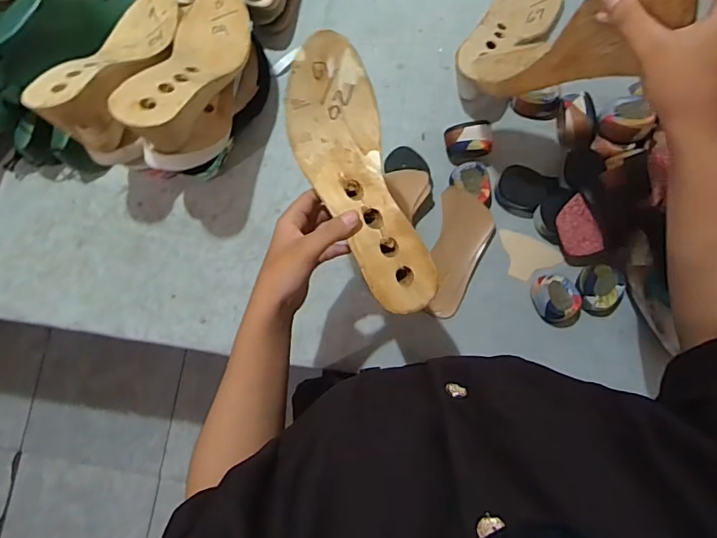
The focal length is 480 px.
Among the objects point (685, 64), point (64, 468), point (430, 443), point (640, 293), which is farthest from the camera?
point (64, 468)

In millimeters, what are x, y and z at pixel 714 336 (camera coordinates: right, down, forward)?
(270, 51, 361)

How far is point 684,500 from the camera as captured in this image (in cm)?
24.6

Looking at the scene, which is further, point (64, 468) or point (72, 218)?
point (64, 468)

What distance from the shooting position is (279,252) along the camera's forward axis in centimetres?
42.2

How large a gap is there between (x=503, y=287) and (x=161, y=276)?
0.46 m

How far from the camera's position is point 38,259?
66.9 centimetres

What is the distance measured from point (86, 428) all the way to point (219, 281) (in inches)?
39.23

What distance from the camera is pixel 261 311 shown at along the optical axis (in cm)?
41.7

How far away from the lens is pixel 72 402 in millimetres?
1425

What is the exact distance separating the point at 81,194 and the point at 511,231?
597 millimetres

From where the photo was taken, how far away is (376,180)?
430mm

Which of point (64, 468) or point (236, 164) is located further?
point (64, 468)

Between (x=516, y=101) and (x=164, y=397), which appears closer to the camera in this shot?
(x=516, y=101)

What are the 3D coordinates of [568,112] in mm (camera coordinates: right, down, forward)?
(271, -203, 619)

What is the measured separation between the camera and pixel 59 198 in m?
0.68

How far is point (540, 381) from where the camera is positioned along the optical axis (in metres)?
0.36

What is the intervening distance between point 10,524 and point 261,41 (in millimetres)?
1402

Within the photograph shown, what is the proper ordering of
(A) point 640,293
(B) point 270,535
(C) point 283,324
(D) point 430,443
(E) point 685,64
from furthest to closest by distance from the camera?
(A) point 640,293 > (C) point 283,324 > (E) point 685,64 > (D) point 430,443 > (B) point 270,535

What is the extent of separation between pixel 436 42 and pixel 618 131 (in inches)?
10.83

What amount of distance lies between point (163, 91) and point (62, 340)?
116.4 cm

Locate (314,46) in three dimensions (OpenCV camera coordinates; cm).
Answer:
(-3.6, -18.3, 40.0)

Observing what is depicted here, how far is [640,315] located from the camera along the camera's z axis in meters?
0.61
